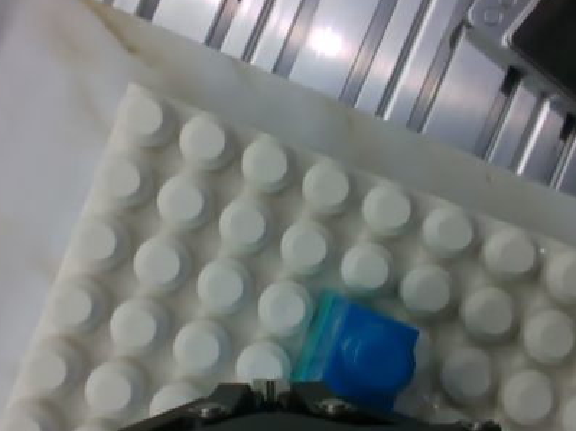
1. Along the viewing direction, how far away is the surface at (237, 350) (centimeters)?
31.1 cm.
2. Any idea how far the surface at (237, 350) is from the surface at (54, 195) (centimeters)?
Roughly 12.9 cm.
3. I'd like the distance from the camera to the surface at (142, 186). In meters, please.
Looks like 0.308 m.
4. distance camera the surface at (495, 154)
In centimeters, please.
Roughly 36.4 cm.
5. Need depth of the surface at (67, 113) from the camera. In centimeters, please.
The surface at (67, 113) sits about 34.5 cm away.
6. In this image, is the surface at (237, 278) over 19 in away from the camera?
no
